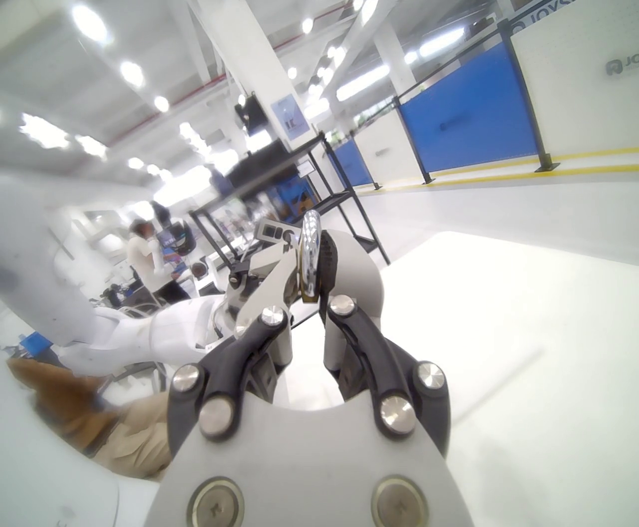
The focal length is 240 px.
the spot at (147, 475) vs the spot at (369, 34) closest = the spot at (147, 475)
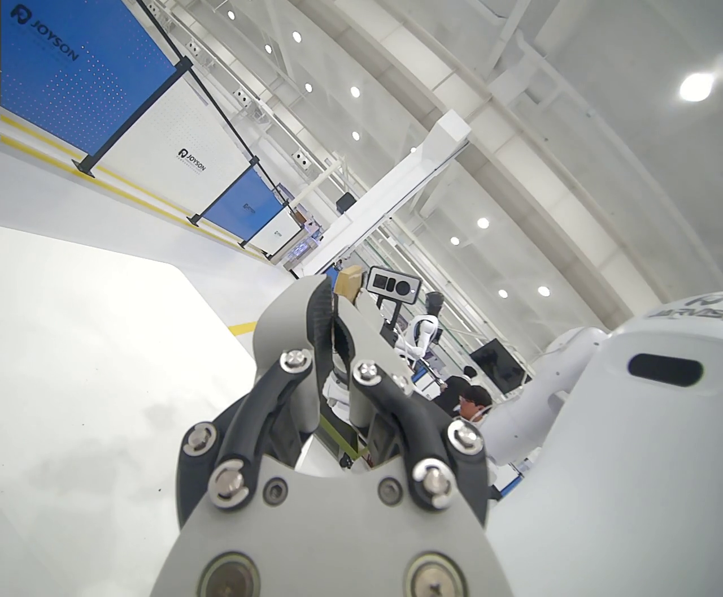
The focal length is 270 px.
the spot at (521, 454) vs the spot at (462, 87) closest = the spot at (521, 454)
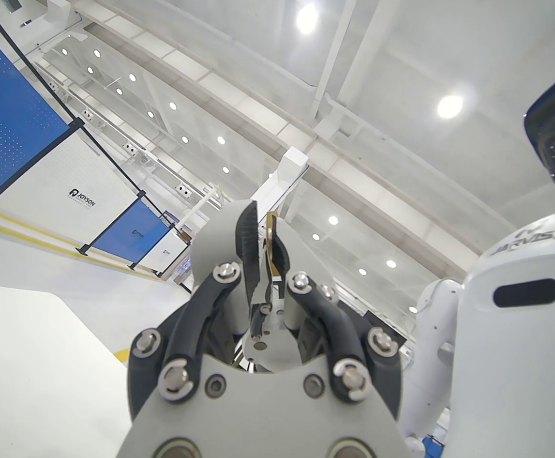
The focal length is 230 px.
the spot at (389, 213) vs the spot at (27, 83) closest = the spot at (27, 83)
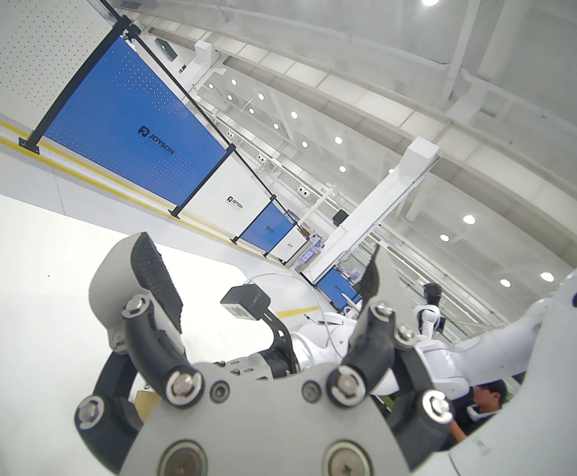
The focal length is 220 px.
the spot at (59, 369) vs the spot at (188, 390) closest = the spot at (188, 390)
